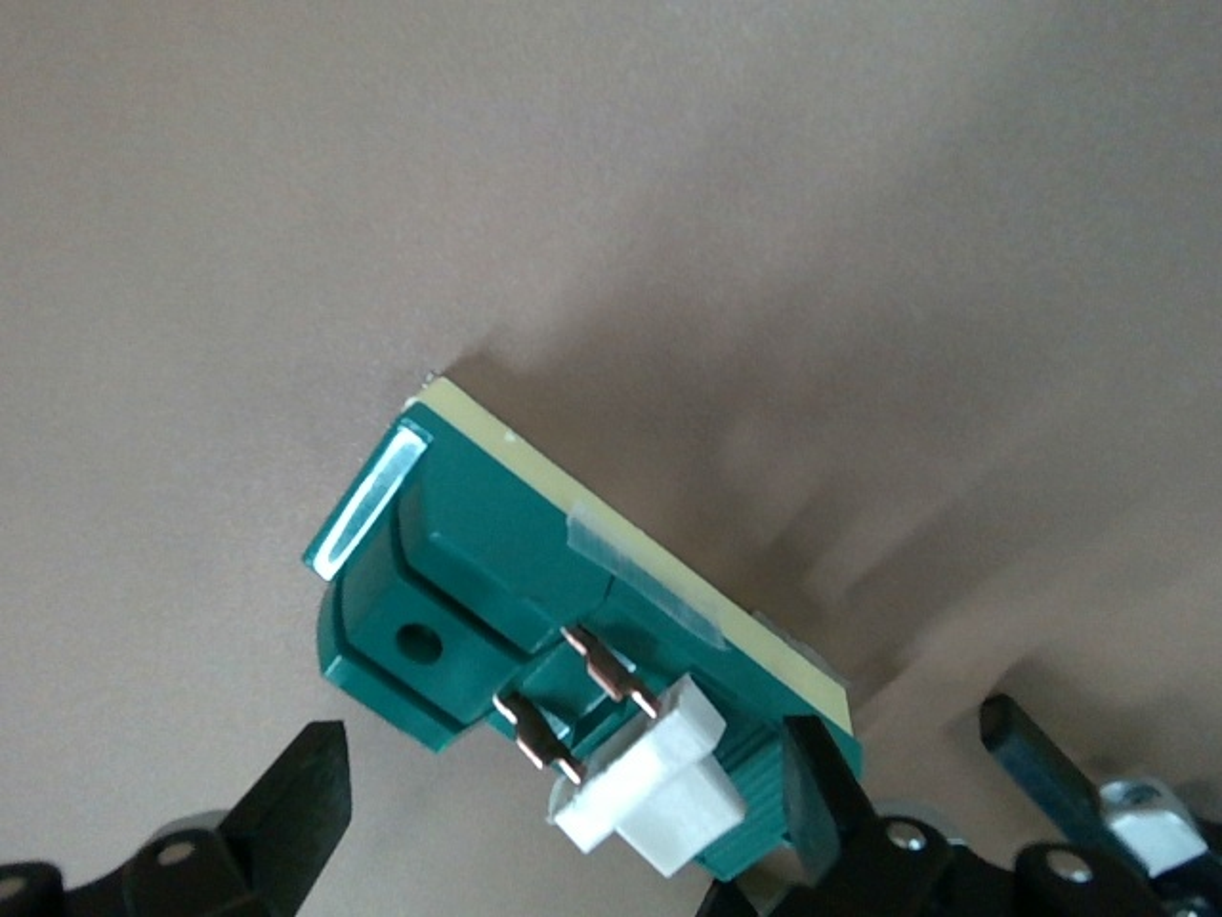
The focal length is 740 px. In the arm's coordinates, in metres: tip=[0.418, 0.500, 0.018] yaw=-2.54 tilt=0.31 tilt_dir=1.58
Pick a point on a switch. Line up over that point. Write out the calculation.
Switch: at (535, 593)
Going straight down, the gripper lands at: (566, 730)
Error right in the picture ≈ 0.001 m
Error up in the picture ≈ 0.048 m
Picture right, in the arm's axes = (cos(yaw), sin(yaw)) = (cos(-2.54), sin(-2.54)) = (-0.824, -0.566)
Picture up, in the arm's axes = (-sin(yaw), cos(yaw)) = (0.566, -0.824)
Move = error right * picture right + error up * picture up = 0.001 * (-0.824, -0.566) + 0.048 * (0.566, -0.824) = (0.026, -0.040) m
Target = tip + move = (0.418, 0.500) + (0.026, -0.040) = (0.444, 0.460) m
Distance to move = sqrt(0.026^2 + (-0.040)^2) = 0.048 m
Already lined up (within 0.02 m)? 0.048 >= 0.02, so no
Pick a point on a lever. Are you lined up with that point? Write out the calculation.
Lever: at (650, 793)
Going straight down, the gripper lands at: (566, 730)
Error right in the picture ≈ 0.022 m
Error up in the picture ≈ 0.007 m, ignoring height (the point only appears below the landing spot because of the viewpoint)
Picture right, in the arm's axes = (cos(yaw), sin(yaw)) = (cos(-2.54), sin(-2.54)) = (-0.824, -0.566)
Picture up, in the arm's axes = (-sin(yaw), cos(yaw)) = (0.566, -0.824)
Move = error right * picture right + error up * picture up = 0.022 * (-0.824, -0.566) + 0.007 * (0.566, -0.824) = (-0.014, -0.018) m
Target = tip + move = (0.418, 0.500) + (-0.014, -0.018) = (0.404, 0.482) m
Distance to move = sqrt((-0.014)^2 + (-0.018)^2) = 0.023 m
Lined up (within 0.02 m)? 0.023 >= 0.02, so no
